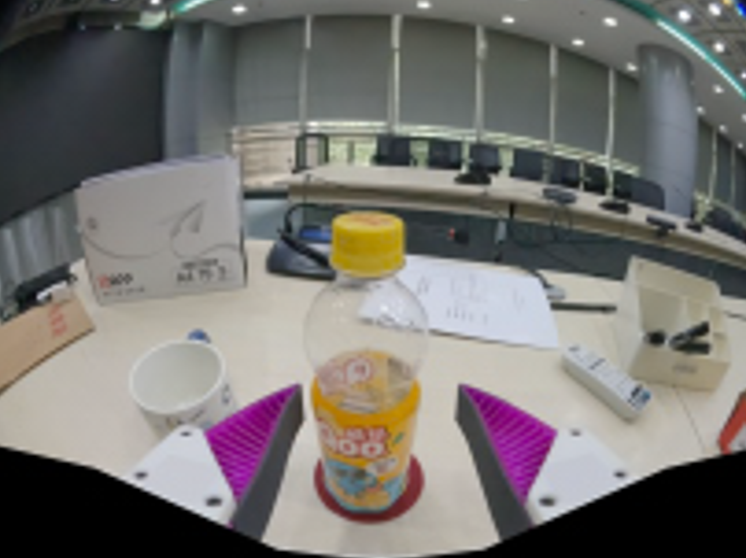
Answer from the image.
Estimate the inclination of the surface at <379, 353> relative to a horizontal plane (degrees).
69
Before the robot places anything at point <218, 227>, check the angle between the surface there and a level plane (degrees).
88
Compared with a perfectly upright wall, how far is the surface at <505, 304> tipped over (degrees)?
86
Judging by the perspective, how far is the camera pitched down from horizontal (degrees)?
25
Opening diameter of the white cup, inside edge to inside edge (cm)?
9.0
